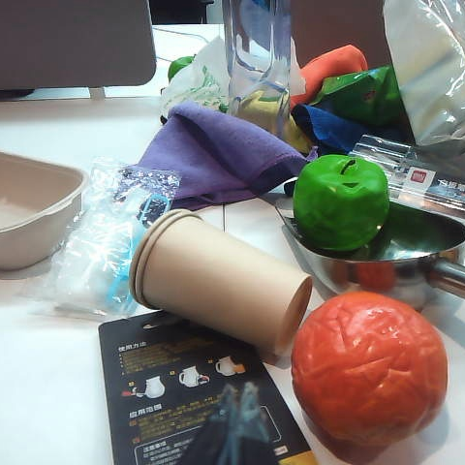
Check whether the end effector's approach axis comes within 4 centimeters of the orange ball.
no
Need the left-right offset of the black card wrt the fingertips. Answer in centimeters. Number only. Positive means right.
-4.6
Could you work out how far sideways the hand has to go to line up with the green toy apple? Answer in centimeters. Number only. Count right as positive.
5.2
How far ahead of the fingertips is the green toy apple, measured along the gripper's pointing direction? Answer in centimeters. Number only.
23.9
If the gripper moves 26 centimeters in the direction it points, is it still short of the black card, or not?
no
